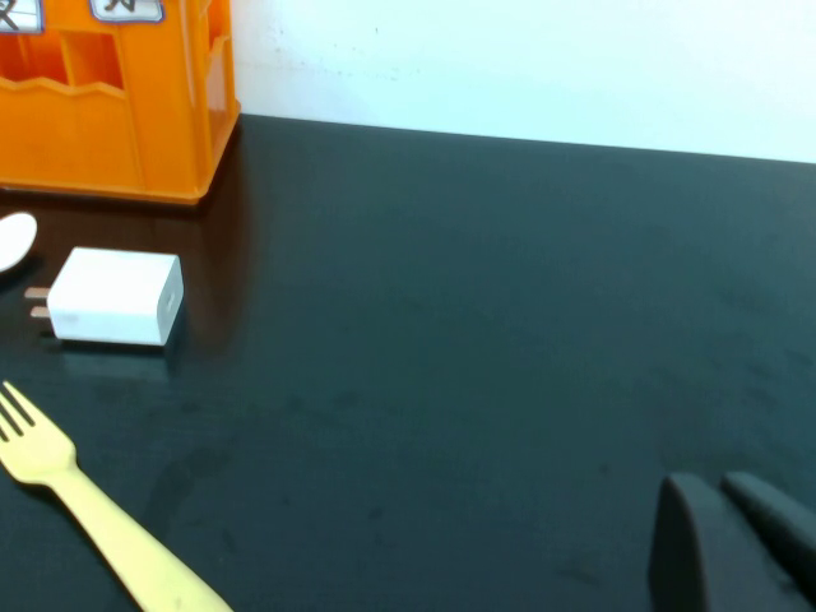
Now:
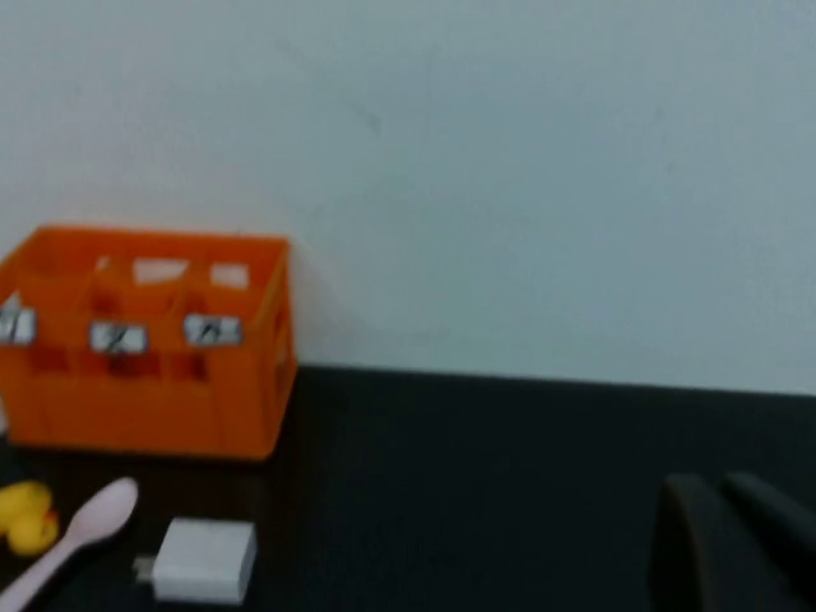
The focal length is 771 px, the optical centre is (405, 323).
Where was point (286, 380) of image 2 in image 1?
[225, 123]
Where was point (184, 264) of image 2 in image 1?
out of view
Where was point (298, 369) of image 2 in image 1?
[241, 115]
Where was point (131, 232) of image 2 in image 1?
out of view
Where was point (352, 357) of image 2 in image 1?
[307, 108]
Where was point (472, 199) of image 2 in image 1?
out of view
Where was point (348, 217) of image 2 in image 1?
out of view
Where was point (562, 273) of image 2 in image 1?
out of view
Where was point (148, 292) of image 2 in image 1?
out of view
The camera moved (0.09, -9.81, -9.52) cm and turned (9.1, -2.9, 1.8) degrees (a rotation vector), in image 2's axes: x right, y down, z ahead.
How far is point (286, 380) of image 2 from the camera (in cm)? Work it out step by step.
In image 1: (225, 123)
Lens distortion: small
Without the rotation = (225, 123) rotated by (-9.1, 2.9, -1.8) degrees = (266, 256)
Disparity in y = 256 - 380 = -124 px
Pixels from centre = 256 - 323 = -67 px
Depth = (focal length * move down - pixels from centre * move ahead) / disparity = (771 * (-9.81) - (-67) * (-9.52)) / (-124) = (-7563.51 - 637.84) / (-124) = -8201.35 / (-124) = 66.1 cm
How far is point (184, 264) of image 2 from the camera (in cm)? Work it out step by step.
In image 1: out of view, so can't triangulate
Estimated depth ~ 64.4 cm
